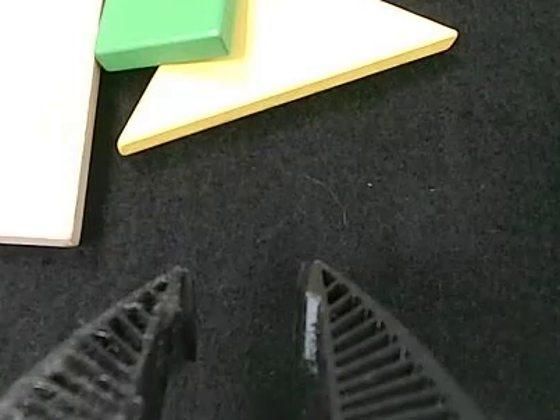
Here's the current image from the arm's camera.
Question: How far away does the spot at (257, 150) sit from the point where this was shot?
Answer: About 6.6 inches.

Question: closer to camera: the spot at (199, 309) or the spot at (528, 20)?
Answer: The closer one is the spot at (199, 309).

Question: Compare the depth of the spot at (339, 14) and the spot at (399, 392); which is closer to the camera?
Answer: Closer: the spot at (399, 392)

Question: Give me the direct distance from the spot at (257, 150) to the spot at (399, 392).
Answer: ~3.4 inches

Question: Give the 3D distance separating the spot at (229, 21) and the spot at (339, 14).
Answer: Around 1.3 inches.

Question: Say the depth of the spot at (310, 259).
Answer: Looks like 6.4 inches.

